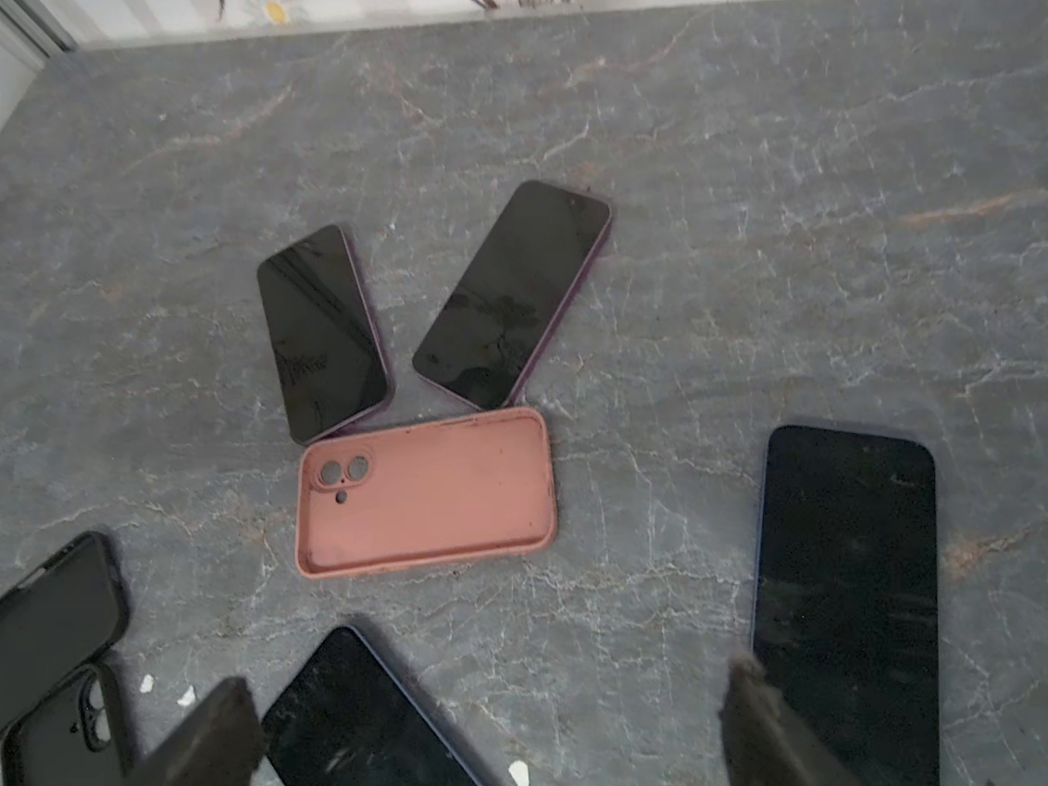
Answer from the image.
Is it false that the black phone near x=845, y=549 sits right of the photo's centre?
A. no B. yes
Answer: A. no
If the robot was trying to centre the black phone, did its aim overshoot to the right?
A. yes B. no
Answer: B. no
